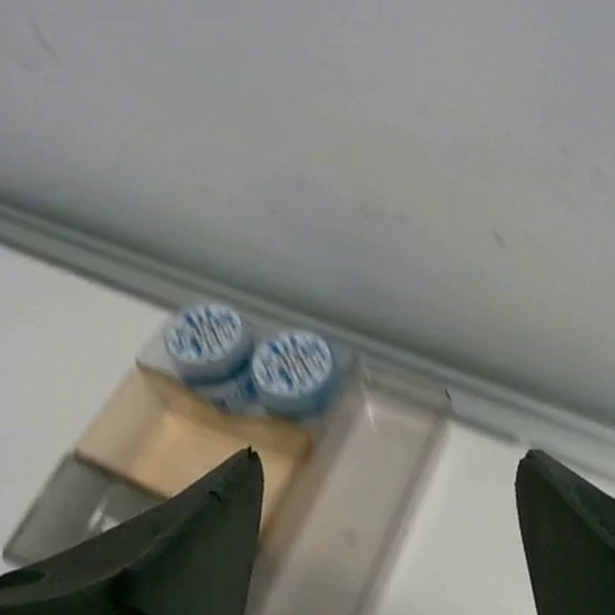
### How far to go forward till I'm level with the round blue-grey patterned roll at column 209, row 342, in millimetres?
242 millimetres

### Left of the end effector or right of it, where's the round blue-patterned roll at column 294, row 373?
Left

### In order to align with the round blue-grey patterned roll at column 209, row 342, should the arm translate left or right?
Left

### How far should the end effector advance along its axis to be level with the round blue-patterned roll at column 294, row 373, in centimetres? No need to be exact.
21 centimetres

